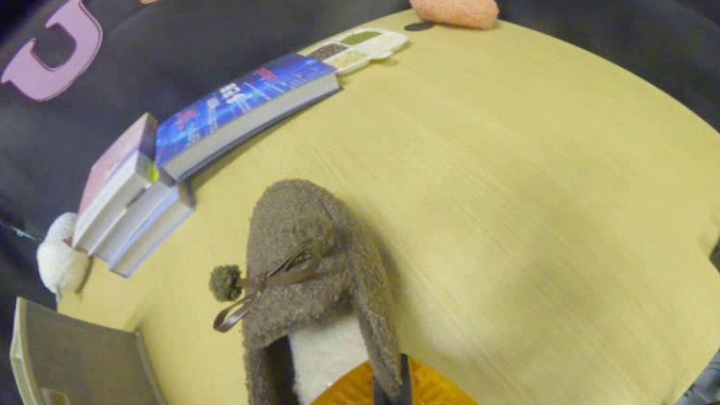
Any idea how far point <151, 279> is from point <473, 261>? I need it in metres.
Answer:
Approximately 0.404 m.
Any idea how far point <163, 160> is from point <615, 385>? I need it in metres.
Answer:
Approximately 0.559 m.
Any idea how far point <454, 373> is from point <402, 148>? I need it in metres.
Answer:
Approximately 0.253 m.
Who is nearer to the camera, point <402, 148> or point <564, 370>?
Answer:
Point <564, 370>.
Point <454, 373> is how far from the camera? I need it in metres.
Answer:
Approximately 0.183 m.
